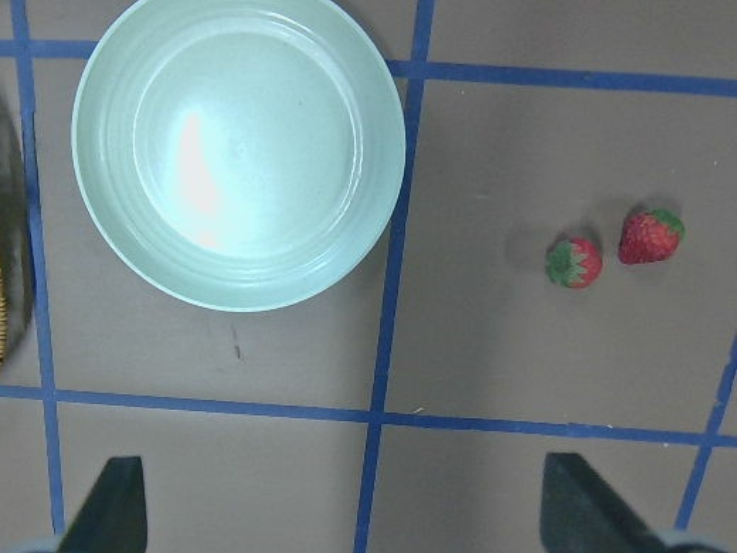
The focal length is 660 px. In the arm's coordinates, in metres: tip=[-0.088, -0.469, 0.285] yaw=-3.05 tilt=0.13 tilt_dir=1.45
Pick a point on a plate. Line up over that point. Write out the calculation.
Plate: pixel (241, 135)
Where the gripper would land: (333, 226)
Gap right in the image ≈ -0.055 m
Gap up in the image ≈ 0.056 m
Image right, in the arm's axes = (cos(yaw), sin(yaw)) = (cos(-3.05), sin(-3.05)) = (-0.996, -0.091)
Image up, in the arm's axes = (-sin(yaw), cos(yaw)) = (0.091, -0.996)
Move = gap right × image right + gap up × image up = -0.055 × (-0.996, -0.091) + 0.056 × (0.091, -0.996) = (0.060, -0.051) m
New position = tip + move = (-0.088, -0.469) + (0.060, -0.051) = (-0.028, -0.520) m
Length of the move = √(0.060² + (-0.051)²) = 0.079 m
Lined up before moving (within 0.02 m)? 0.079 ≥ 0.02, so no
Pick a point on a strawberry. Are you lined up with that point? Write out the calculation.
Strawberry: pixel (654, 231)
Where the gripper would land: (333, 226)
Gap right in the image ≈ 0.191 m
Gap up in the image ≈ -0.002 m
Image right, in the arm's axes = (cos(yaw), sin(yaw)) = (cos(-3.05), sin(-3.05)) = (-0.996, -0.091)
Image up, in the arm's axes = (-sin(yaw), cos(yaw)) = (0.091, -0.996)
Move = gap right × image right + gap up × image up = 0.191 × (-0.996, -0.091) + (-0.002) × (0.091, -0.996) = (-0.190, -0.015) m
New position = tip + move = (-0.088, -0.469) + (-0.190, -0.015) = (-0.278, -0.484) m
Length of the move = √((-0.190)² + (-0.015)²) = 0.191 m
Lined up (within 0.02 m)? 0.191 ≥ 0.02, so no
